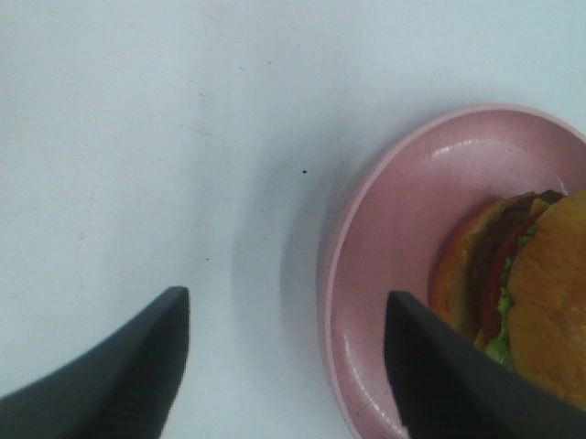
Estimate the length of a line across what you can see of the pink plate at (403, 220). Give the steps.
True size ≈ 16.8 cm
Opposite edges: (332, 382), (527, 109)
Apparent size = sqrt((527 - 332)^2 + (382 - 109)^2) = 335 px
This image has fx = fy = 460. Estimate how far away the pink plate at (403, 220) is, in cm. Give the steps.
Distance = focal length * true size / apparent size = 460 * 16.8 / 335 = 23.1 cm
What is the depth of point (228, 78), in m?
0.217
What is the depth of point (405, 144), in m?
0.216
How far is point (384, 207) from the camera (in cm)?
24.0
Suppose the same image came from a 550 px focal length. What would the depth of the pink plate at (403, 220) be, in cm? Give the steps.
Distance = focal length * true size / apparent size = 550 * 16.8 / 335 = 27.6 cm
